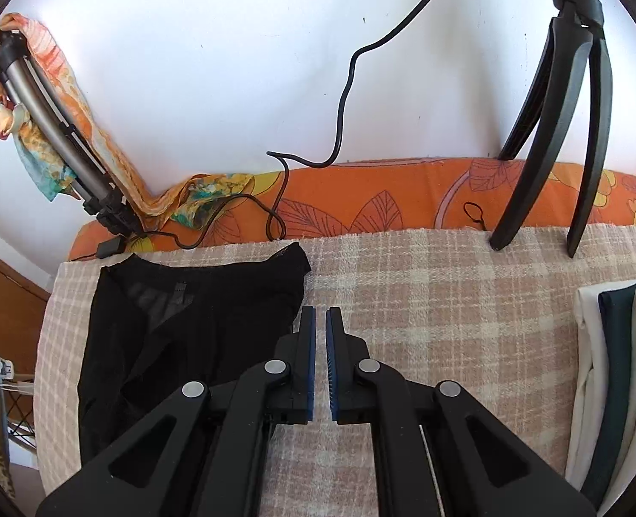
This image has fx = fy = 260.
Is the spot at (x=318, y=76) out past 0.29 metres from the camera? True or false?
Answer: false
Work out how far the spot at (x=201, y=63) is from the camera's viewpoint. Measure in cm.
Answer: That's 13.3 centimetres.
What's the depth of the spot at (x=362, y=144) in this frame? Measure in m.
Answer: Estimated at 0.197 metres.
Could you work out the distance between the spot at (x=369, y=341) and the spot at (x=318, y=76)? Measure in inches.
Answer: It's about 6.8 inches.
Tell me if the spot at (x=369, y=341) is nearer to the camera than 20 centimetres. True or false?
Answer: true
